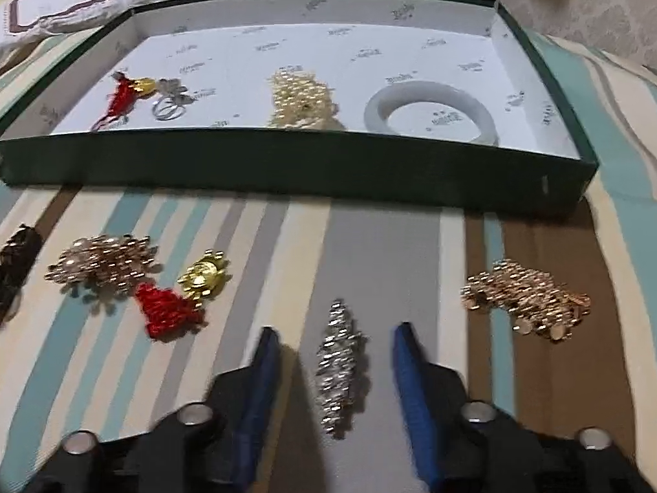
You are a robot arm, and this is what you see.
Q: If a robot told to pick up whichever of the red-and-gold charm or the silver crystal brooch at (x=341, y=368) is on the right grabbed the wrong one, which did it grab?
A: the red-and-gold charm
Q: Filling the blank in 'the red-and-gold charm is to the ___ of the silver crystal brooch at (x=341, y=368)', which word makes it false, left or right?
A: right
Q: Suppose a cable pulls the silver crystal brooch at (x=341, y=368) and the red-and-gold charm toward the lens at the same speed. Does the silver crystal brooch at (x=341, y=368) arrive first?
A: yes
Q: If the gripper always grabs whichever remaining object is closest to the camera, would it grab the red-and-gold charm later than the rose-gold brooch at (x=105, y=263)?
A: yes
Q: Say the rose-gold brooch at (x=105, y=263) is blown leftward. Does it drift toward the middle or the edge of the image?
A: the edge
